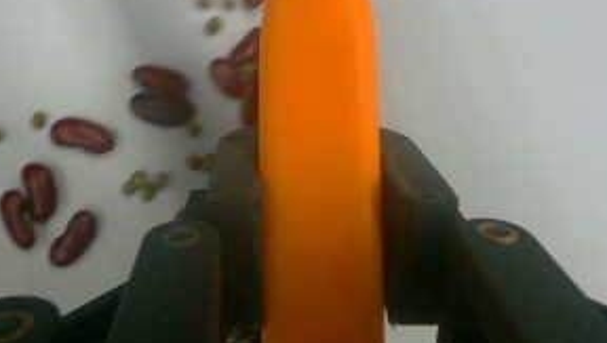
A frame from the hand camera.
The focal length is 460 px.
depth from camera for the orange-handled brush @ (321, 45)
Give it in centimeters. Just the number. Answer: 7.4
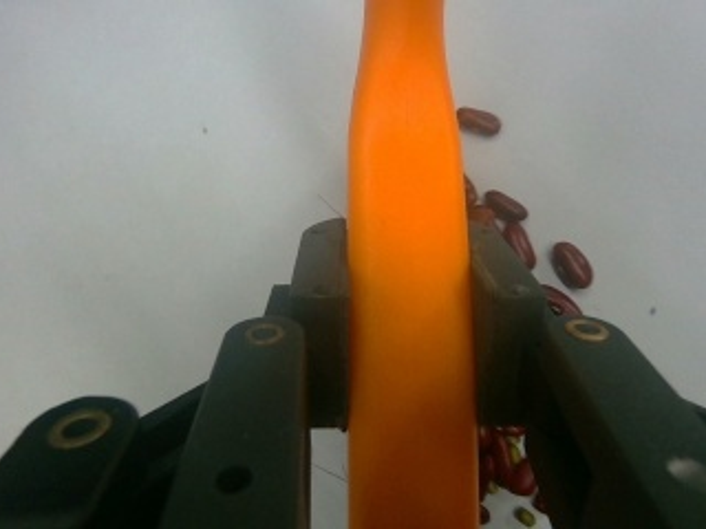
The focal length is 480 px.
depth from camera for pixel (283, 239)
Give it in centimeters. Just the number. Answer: 16.5
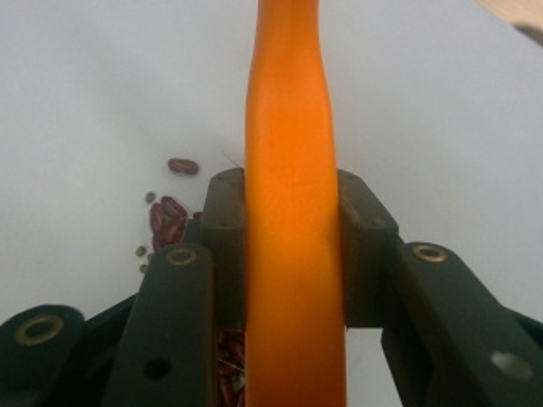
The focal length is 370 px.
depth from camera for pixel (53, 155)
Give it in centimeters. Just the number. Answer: 18.1
